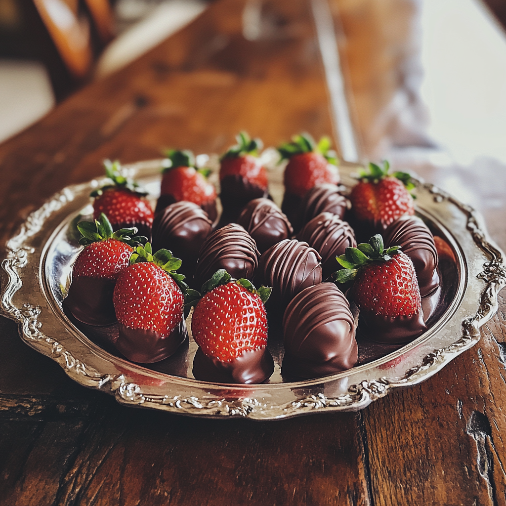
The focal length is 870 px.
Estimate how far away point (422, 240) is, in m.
0.392
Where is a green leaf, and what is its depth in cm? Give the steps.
Pixel: (216, 280)
Edges: (200, 291), (228, 273)
Apparent size = √((228 - 200)² + (291 - 273)²) = 33 px
Actual size ≈ 1.3 cm
Depth = focal length · actual size / apparent size = 870 · 1.3 / 33 = 34.3 cm
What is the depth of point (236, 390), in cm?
33.2
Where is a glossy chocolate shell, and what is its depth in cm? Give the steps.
Pixel: (318, 333)
Edges: (316, 377), (322, 282)
Apparent size = √((322 - 316)² + (377 - 282)²) = 95 px
Actual size ≈ 3.8 cm
Depth = focal length · actual size / apparent size = 870 · 3.8 / 95 = 34.8 cm
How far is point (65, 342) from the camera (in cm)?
35.4
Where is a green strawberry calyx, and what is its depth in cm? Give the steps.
Pixel: (223, 280)
Edges: (187, 292), (271, 288)
Apparent size = √((271 - 187)² + (292 - 288)²) = 84 px
Actual size ≈ 3.4 cm
Depth = focal length · actual size / apparent size = 870 · 3.4 / 84 = 35.2 cm
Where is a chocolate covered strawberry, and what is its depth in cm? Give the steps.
Pixel: (149, 306)
Edges: (147, 362), (149, 244)
Apparent size = √((149 - 147)² + (362 - 244)²) = 118 px
Actual size ≈ 4.8 cm
Depth = focal length · actual size / apparent size = 870 · 4.8 / 118 = 35.4 cm
